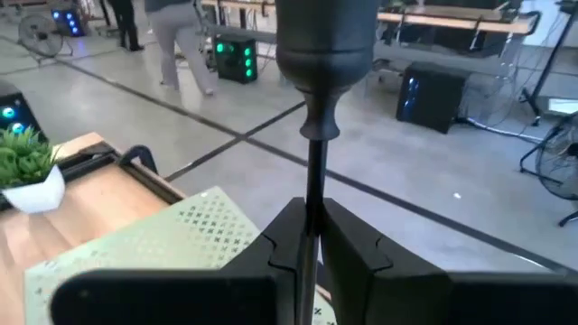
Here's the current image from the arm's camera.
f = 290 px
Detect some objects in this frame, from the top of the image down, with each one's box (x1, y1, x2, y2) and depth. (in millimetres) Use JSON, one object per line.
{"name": "black computer tower", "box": [51, 8, 88, 37], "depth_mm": 4901}
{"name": "black fan", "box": [18, 14, 64, 63], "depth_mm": 4397}
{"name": "black computer tower", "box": [213, 34, 257, 84], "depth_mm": 3406}
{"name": "black computer tower", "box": [396, 62, 469, 134], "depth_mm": 2366}
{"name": "black fan", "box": [520, 113, 578, 227], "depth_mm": 1729}
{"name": "green potted plant", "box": [0, 127, 65, 213], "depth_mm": 512}
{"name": "pale green perforated board", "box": [24, 187, 336, 325], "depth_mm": 334}

